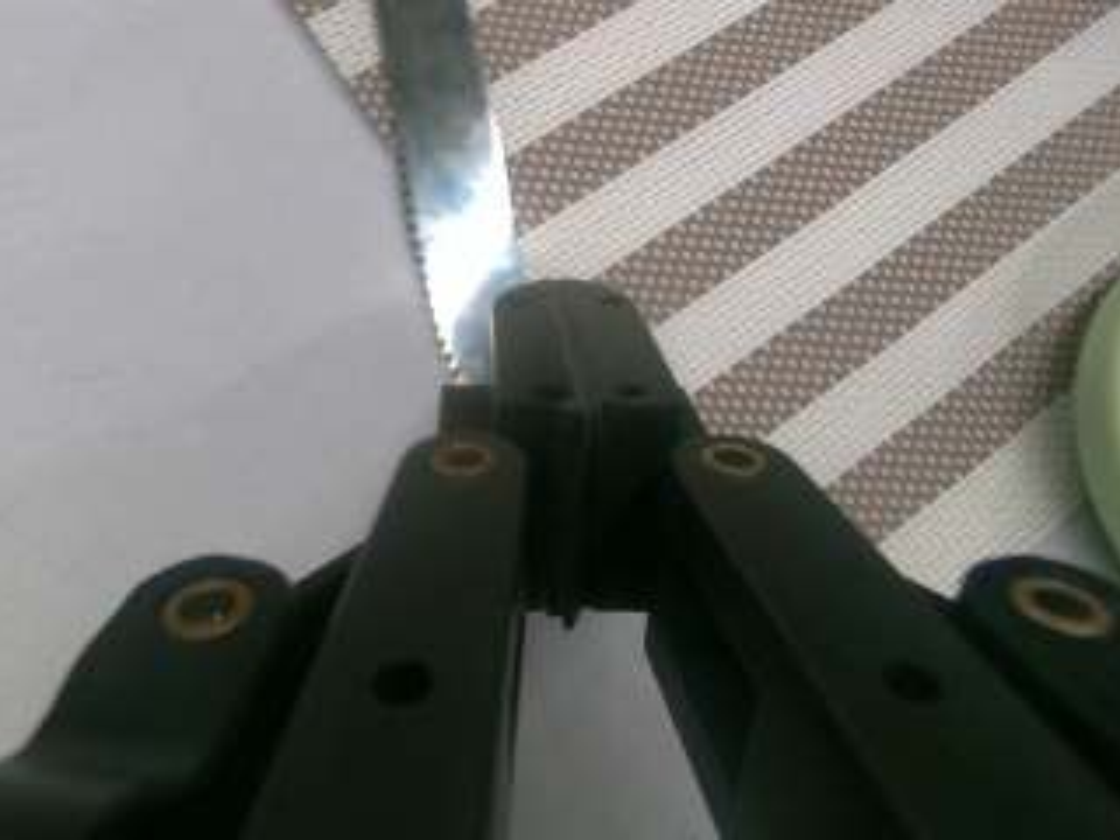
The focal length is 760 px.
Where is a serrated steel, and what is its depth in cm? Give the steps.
Pixel: (456, 194)
Edge pixels: (403, 195), (506, 176)
Size in the image = √((506 - 403)² + (195 - 176)²) = 105 px
Real size ≈ 1.6 cm
Distance = focal length × real size / size in the image = 760 × 1.6 / 105 = 11.6 cm
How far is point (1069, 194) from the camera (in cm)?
12.5
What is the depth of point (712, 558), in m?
0.068
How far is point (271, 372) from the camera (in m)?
0.107
